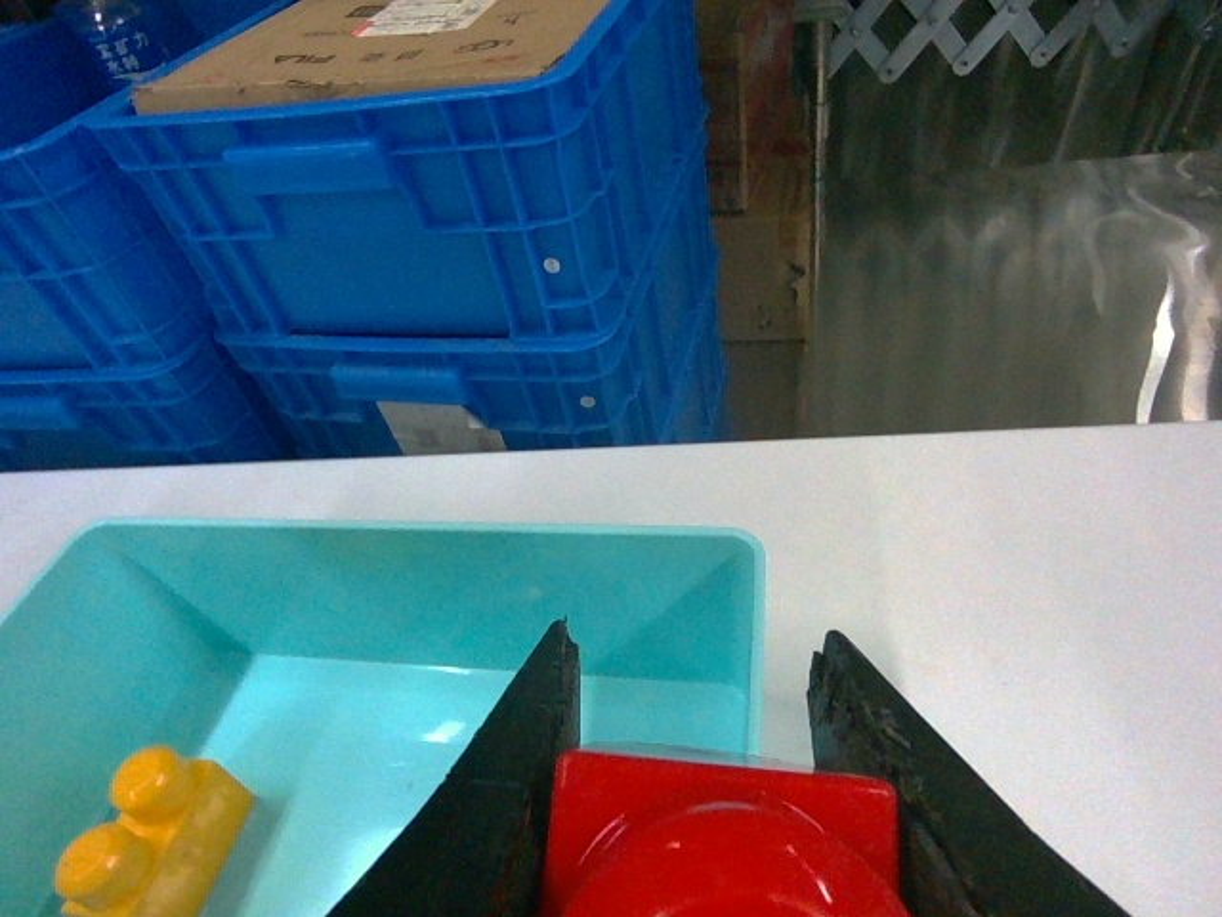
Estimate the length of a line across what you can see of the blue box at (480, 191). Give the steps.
Physical span ≈ 40.0 cm
Endpoints: (187, 249), (689, 150)
Span in the image = √((689 − 187)² + (249 − 150)²) = 512 px
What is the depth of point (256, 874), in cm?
32.2
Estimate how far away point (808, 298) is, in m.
0.945
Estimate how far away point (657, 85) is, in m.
0.572
